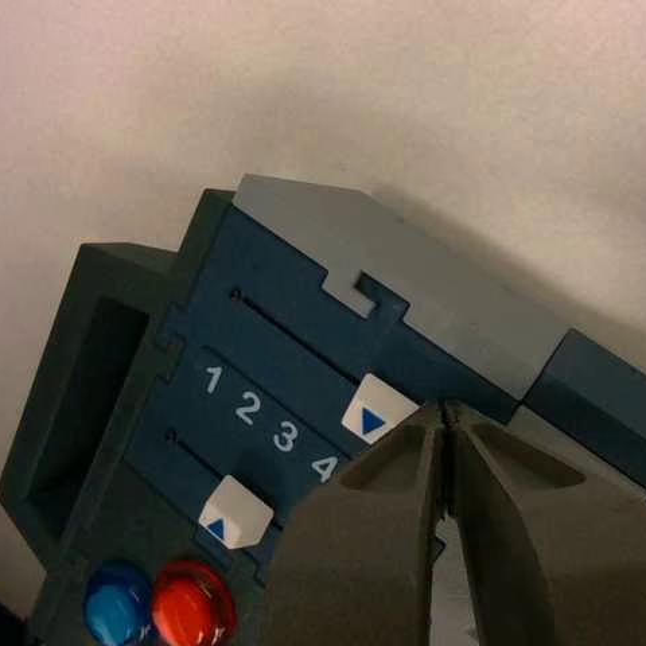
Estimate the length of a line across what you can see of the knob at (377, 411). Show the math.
Actual span ≈ 1.6 cm
Opposite edges: (359, 438), (393, 389)
Apparent span = √((393 − 359)² + (438 − 389)²) = 60 px
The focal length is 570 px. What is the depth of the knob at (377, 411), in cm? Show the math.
Distance = focal length × actual span ÷ apparent span = 570 × 1.6 ÷ 60 = 15.2 cm
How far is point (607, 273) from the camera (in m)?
0.211
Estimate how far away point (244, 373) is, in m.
0.171
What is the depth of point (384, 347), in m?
0.153
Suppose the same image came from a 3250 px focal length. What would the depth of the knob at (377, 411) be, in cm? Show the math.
Distance = focal length × actual span ÷ apparent span = 3250 × 1.6 ÷ 60 = 86.7 cm
